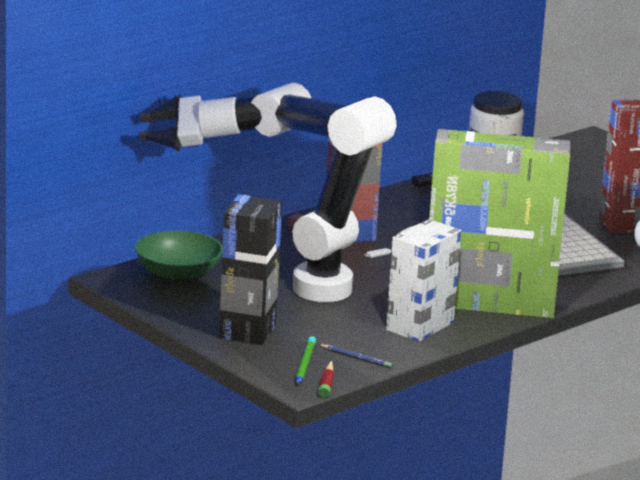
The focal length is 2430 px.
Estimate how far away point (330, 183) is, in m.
3.609
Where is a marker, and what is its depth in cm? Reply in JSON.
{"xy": [326, 381], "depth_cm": 340.3}
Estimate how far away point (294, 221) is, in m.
3.934
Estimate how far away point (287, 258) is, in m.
3.825
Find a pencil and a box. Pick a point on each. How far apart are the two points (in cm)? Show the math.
Pencil: pixel (357, 355), depth ≈ 350.9 cm
Box: pixel (503, 217), depth ≈ 361.7 cm
Difference across the image ≈ 29.7 cm
Depth difference = 361.7 - 350.9 = 10.8 cm
Total distance = √(difference across the image² + depth difference²) = √(29.7² + 10.8²) = 31.6 cm
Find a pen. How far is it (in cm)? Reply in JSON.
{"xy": [305, 360], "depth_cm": 347.4}
